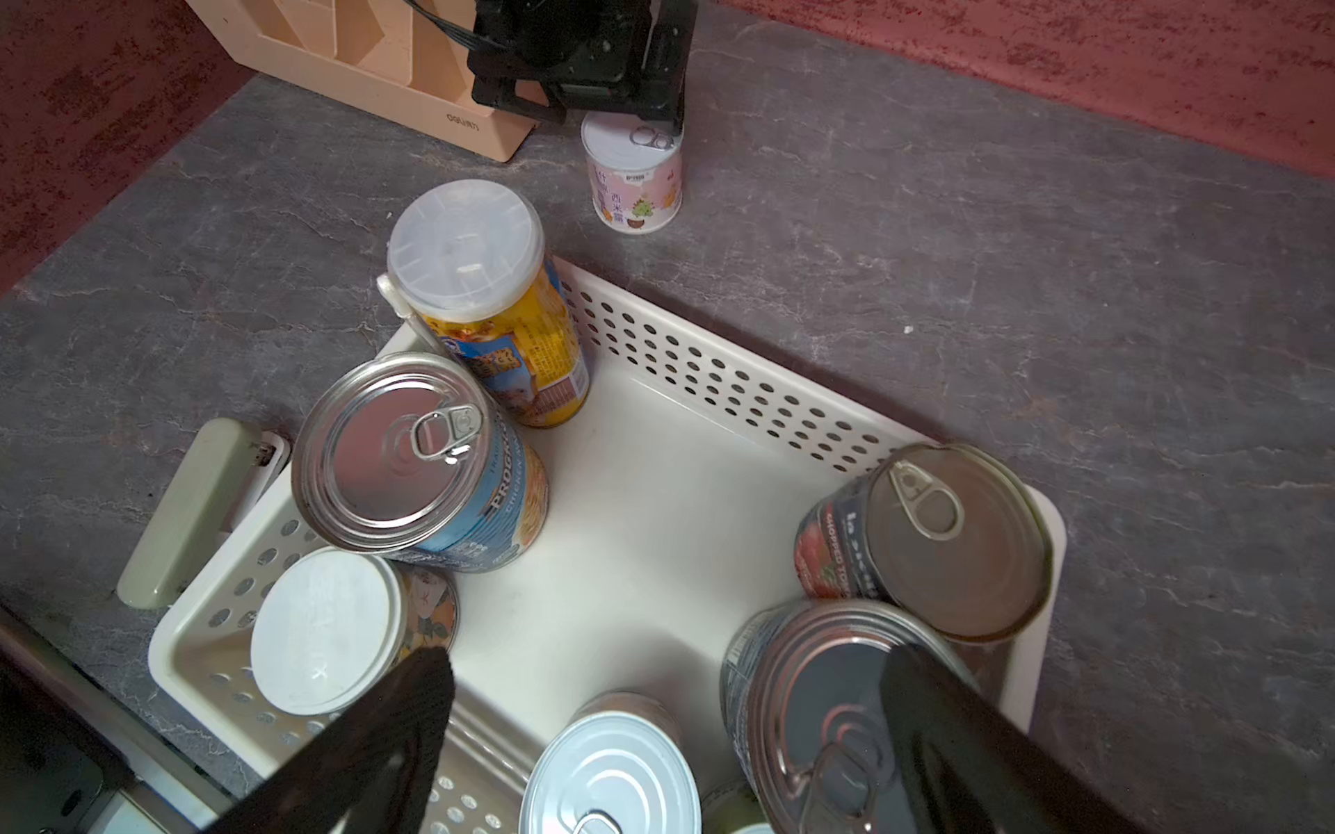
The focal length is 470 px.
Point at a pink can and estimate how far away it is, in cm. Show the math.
Pixel: (633, 151)
Endpoints: (589, 172), (681, 176)
Apparent size = √((681 − 589)² + (176 − 172)²) = 92 px
Real size ≈ 7.0 cm
Distance from the camera = focal length × real size / apparent size = 470 × 7.0 / 92 = 35.8 cm
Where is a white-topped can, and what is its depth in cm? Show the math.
Pixel: (614, 780)
Endpoints: (538, 762), (685, 762)
Apparent size = 685 − 538 = 147 px
Real size ≈ 6.3 cm
Distance from the camera = focal length × real size / apparent size = 470 × 6.3 / 147 = 20.1 cm
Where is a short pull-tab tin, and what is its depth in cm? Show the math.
Pixel: (925, 493)
Endpoints: (905, 512), (947, 484)
Apparent size = √((947 − 905)² + (512 − 484)²) = 50 px
Real size ≈ 2.2 cm
Distance from the camera = focal length × real size / apparent size = 470 × 2.2 / 50 = 20.7 cm
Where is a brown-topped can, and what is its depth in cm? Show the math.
Pixel: (929, 536)
Endpoints: (909, 611), (959, 444)
Apparent size = √((959 − 909)² + (611 − 444)²) = 174 px
Real size ≈ 6.9 cm
Distance from the camera = focal length × real size / apparent size = 470 × 6.9 / 174 = 18.6 cm
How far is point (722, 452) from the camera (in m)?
0.313
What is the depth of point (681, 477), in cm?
30.7
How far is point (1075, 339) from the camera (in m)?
0.340
